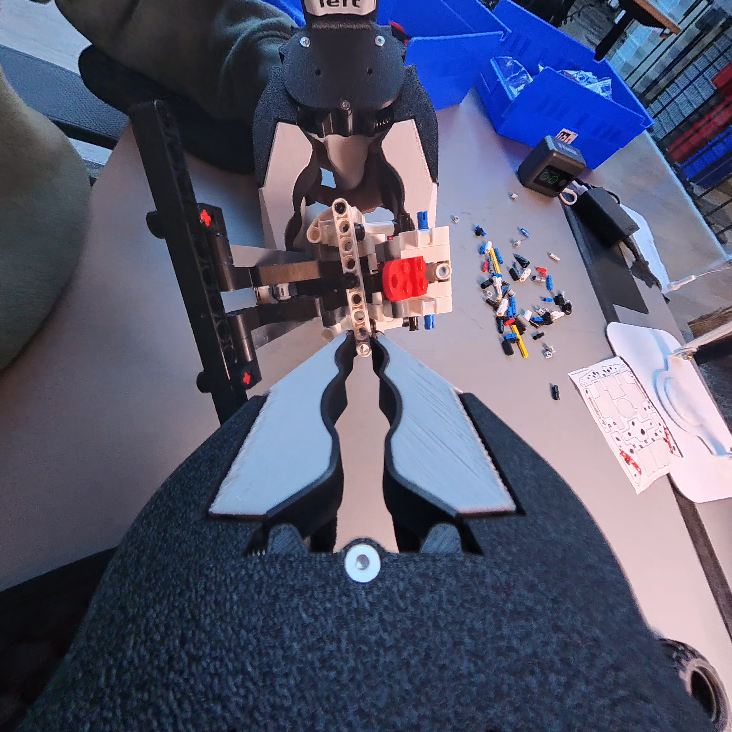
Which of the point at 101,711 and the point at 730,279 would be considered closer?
the point at 101,711

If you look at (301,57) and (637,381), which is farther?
(637,381)

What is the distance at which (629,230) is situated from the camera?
0.509 meters

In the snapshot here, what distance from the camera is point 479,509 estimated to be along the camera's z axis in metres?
0.064

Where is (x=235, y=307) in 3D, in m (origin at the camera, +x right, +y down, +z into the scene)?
(-0.102, -0.046, 0.241)

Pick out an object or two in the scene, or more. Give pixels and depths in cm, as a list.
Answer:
- long white holed beam (349, 255): 13.8 cm
- model (404, 277): 12.7 cm
- sticker sheet (626, 419): 34.6 cm
- grey table (503, 389): 30.5 cm

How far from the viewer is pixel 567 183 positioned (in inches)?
19.39

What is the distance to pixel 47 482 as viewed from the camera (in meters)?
0.162

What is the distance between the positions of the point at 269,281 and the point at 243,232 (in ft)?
0.581

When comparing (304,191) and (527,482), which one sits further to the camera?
(304,191)

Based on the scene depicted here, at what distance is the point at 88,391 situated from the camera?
0.185 meters

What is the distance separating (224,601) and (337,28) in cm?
26.9

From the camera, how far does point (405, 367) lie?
10.9 cm

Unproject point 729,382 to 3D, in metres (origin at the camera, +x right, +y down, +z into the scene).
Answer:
(2.306, 0.108, 1.951)

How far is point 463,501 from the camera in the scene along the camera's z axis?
2.58 inches

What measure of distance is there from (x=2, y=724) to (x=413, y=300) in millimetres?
232

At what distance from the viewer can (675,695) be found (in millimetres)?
42

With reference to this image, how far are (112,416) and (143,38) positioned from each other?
0.296m
